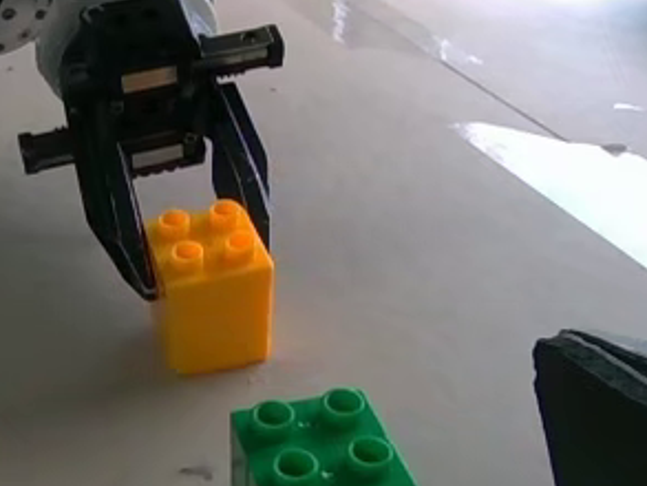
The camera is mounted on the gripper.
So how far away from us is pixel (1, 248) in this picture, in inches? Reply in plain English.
Along the camera's viewing axis, pixel (1, 248) is 12.2 inches out.
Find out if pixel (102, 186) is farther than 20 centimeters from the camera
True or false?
true
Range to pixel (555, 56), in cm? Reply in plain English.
In this image, the depth of pixel (555, 56) is roughly 50.0 centimeters.
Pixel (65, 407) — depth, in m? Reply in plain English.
Pixel (65, 407) is at a depth of 0.241 meters.
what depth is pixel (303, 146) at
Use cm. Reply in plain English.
Pixel (303, 146) has a depth from the camera of 39.2 centimeters.
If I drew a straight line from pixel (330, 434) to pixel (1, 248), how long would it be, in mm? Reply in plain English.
The Euclidean distance from pixel (330, 434) to pixel (1, 248) measures 172 millimeters.
